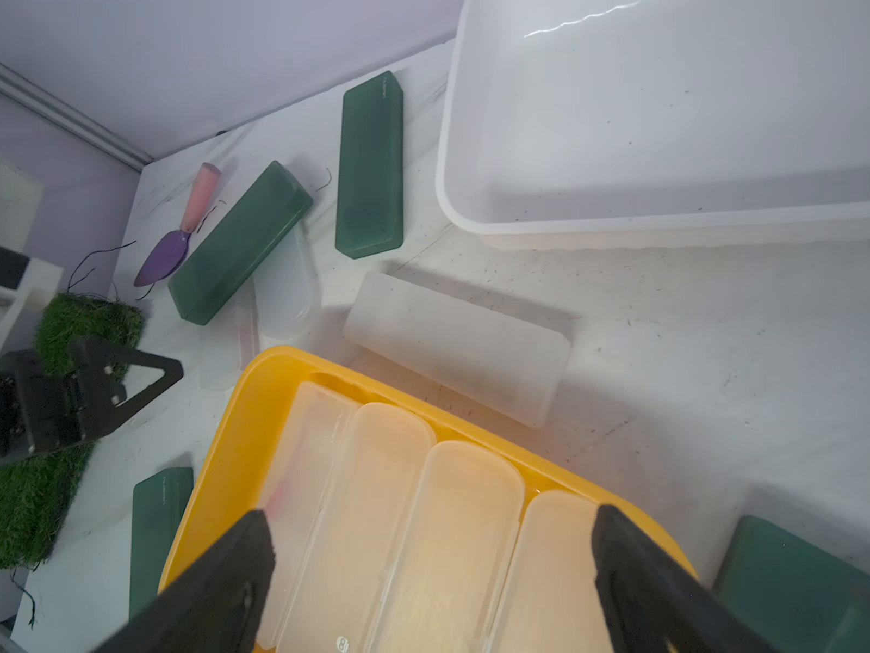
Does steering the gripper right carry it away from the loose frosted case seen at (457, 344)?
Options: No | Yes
No
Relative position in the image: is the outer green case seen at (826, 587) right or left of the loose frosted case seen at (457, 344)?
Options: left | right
right
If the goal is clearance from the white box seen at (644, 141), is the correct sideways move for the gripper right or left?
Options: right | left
left
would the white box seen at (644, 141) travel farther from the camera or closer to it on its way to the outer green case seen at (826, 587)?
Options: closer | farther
closer
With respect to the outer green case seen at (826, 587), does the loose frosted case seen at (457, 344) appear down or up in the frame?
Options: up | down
up
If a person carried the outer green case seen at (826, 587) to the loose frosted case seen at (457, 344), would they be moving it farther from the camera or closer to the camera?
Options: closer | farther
farther
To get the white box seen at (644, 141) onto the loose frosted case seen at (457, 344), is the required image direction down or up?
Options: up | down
down
